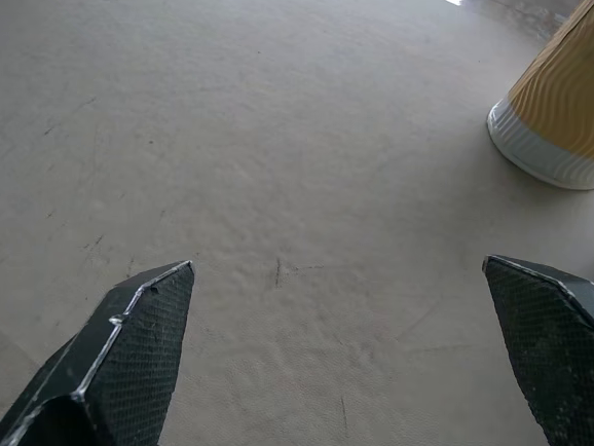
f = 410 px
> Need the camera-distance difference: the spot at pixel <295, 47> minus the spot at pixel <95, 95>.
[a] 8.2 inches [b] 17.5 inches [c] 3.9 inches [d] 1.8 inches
[d]
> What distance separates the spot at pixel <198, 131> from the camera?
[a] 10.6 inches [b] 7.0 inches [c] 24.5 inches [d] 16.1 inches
[b]
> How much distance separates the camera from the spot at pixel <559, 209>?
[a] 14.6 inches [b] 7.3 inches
[b]
